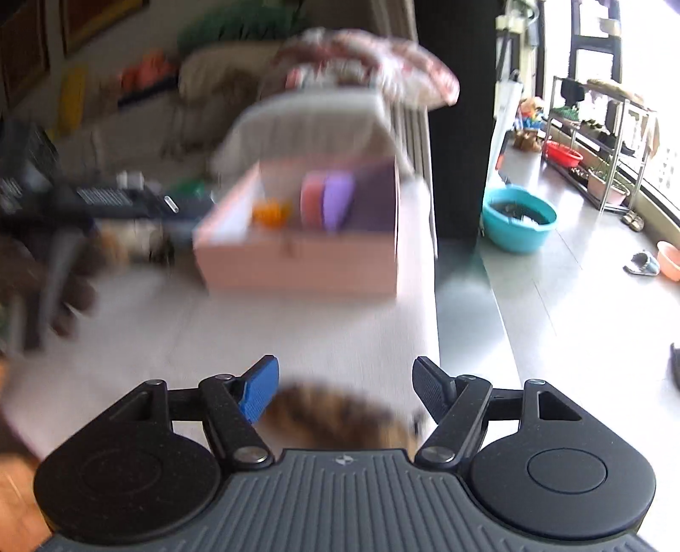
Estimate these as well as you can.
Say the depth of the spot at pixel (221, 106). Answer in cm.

Depth: 94.7 cm.

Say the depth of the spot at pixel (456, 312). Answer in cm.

Depth: 101.1 cm.

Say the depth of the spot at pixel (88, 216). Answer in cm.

Depth: 15.8 cm.

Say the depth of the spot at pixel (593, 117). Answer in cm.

Depth: 155.5 cm.

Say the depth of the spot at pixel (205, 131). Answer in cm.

Depth: 100.8 cm.

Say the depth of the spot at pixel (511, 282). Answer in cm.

Depth: 106.8 cm.

